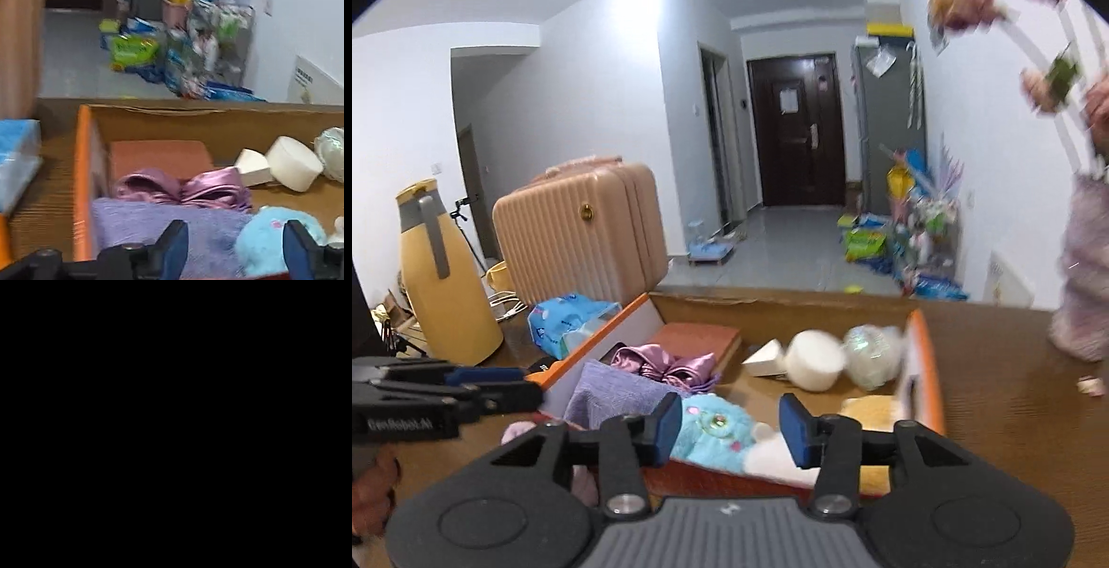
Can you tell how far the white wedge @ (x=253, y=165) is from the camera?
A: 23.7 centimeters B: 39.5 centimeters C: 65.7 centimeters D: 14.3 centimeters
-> B
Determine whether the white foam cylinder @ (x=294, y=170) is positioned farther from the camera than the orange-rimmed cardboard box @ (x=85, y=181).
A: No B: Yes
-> B
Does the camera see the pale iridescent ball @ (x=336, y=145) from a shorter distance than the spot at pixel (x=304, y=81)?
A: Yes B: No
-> A
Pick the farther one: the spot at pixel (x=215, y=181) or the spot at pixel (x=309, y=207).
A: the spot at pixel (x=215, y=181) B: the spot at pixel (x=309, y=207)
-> B
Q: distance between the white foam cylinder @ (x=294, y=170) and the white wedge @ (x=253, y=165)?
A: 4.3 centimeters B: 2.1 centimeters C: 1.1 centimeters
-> A
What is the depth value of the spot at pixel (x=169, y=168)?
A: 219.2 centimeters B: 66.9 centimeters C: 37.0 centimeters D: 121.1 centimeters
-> C
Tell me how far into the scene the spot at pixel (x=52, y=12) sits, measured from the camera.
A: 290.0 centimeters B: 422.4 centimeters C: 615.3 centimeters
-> B
